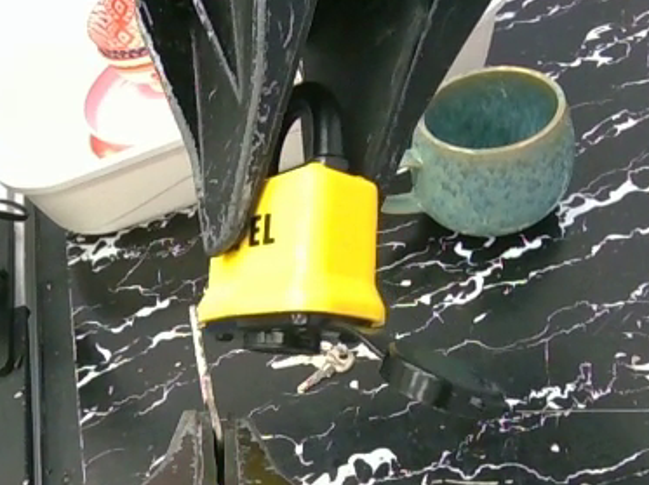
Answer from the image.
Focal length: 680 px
Starting a slow downward pan at the top of the picture, which would a viewer see before the other: the yellow padlock at (x=301, y=270) or the silver key at (x=340, y=357)?
A: the yellow padlock
B: the silver key
A

If the silver key at (x=340, y=357) were moved to exactly where the yellow padlock at (x=301, y=270) is, would it look bigger in the photo?
A: no
B: yes
B

If a torch held at the camera lights two identical objects, which ends up lit more strongly, the silver key at (x=340, y=357) or the yellow padlock at (x=301, y=270)?
A: the silver key
B: the yellow padlock
B

